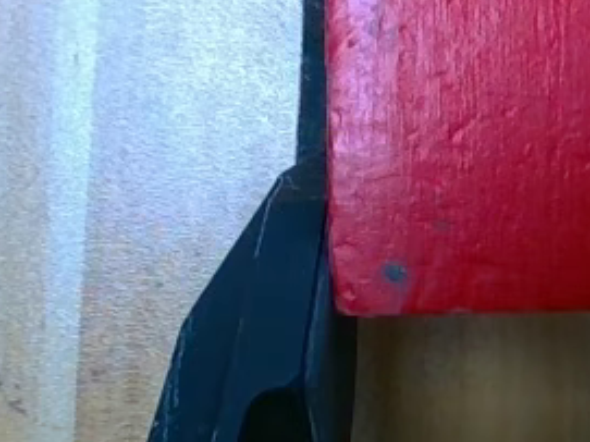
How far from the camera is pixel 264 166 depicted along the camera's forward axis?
13.3 centimetres

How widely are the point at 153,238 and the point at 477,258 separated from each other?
0.199 feet

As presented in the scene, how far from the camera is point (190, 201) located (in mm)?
134

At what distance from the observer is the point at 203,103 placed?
0.134 metres

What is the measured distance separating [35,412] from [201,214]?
0.123 feet

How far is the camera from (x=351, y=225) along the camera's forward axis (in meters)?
0.091

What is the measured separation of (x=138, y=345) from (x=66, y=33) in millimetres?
49

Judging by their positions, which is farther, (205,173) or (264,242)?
(205,173)

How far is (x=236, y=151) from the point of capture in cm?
13.4

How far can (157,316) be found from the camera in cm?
13.4

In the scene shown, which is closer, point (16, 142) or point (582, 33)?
point (582, 33)

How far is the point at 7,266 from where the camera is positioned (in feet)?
0.447

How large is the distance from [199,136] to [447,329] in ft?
0.157

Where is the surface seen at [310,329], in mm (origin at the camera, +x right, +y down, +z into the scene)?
(2, 11, 86)

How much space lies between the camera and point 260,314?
8.8 cm

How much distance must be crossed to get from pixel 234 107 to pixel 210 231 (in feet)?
0.063

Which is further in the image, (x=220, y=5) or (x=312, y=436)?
(x=220, y=5)

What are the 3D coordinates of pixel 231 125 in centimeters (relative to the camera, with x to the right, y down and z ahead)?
(-1.0, -1.5, 13.4)

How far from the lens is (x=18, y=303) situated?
5.36 inches

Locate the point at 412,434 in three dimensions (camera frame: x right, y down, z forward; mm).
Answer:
(18, 32, 131)
